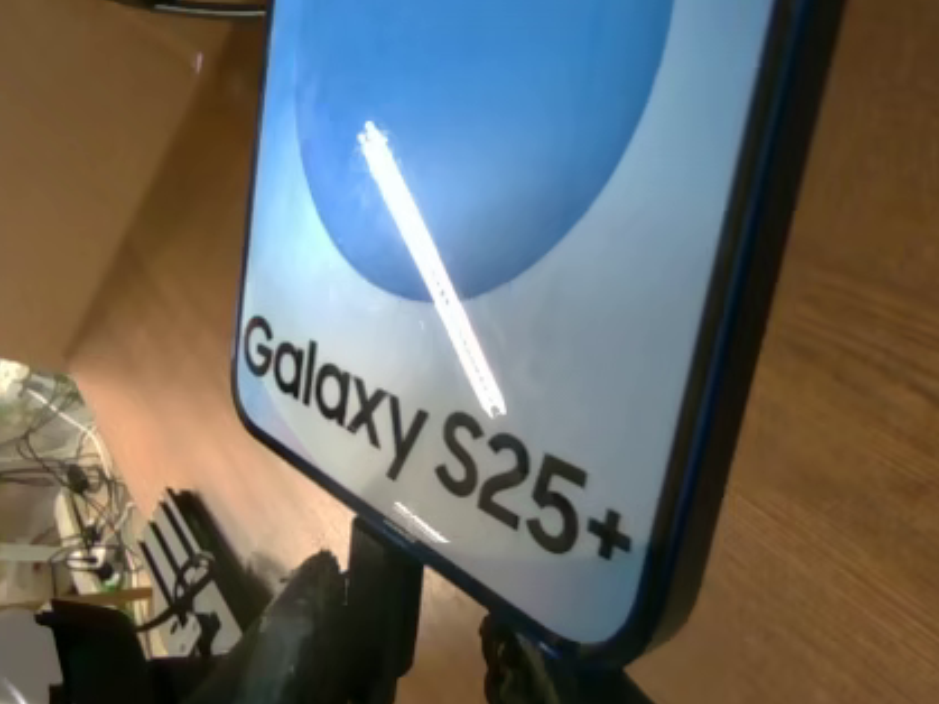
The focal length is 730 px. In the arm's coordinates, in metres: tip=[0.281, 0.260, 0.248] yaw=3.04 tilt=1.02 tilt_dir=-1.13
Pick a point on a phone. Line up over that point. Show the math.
Phone: at (543, 81)
Spot straight below the gripper: (428, 592)
Offset right in the image ≈ 0.038 m
Offset up in the image ≈ 0.044 m
Image right, in the arm's axes = (cos(yaw), sin(yaw)) = (cos(3.04), sin(3.04)) = (-0.995, 0.101)
Image up, in the arm's axes = (-sin(yaw), cos(yaw)) = (-0.101, -0.995)
Move = offset right · image right + offset up · image up = 0.038 · (-0.995, 0.101) + 0.044 · (-0.101, -0.995) = (-0.042, -0.040) m
Target = tip + move = (0.281, 0.260) + (-0.042, -0.040) = (0.239, 0.220) m
Distance to move = √((-0.042)² + (-0.040)²) = 0.058 m
Lined up before the move (within 0.02 m)? 0.058 ≥ 0.02, so no
